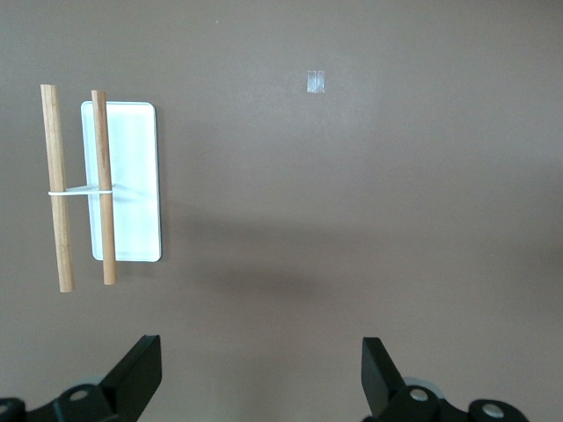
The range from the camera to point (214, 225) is 527 mm.
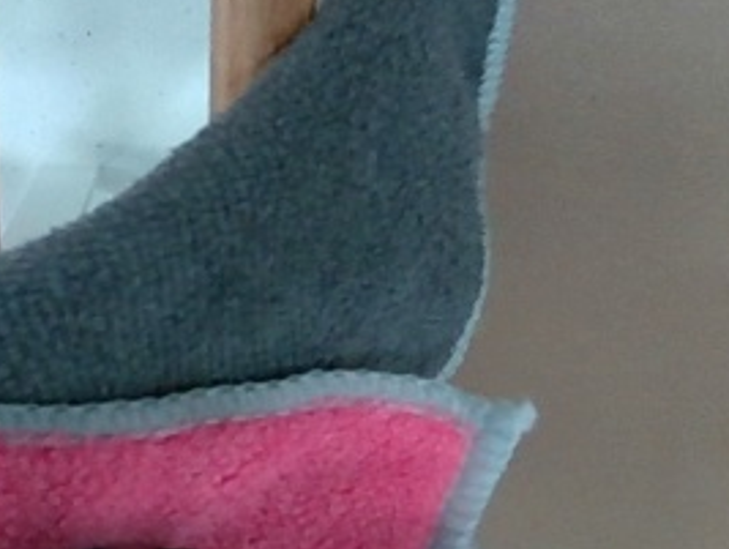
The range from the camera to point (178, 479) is 126 mm.
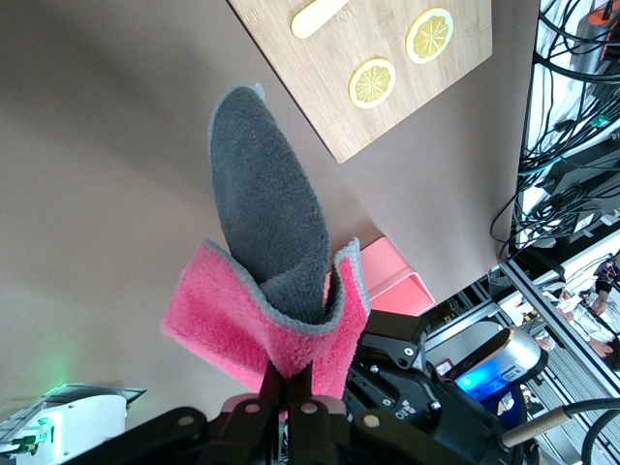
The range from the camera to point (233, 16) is 331 mm.
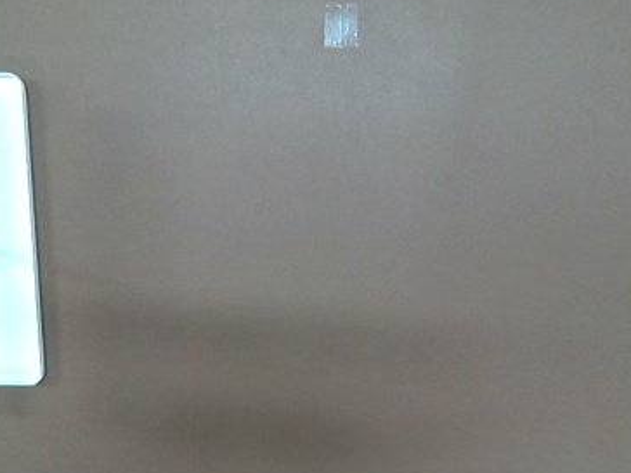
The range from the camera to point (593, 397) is 538 mm.
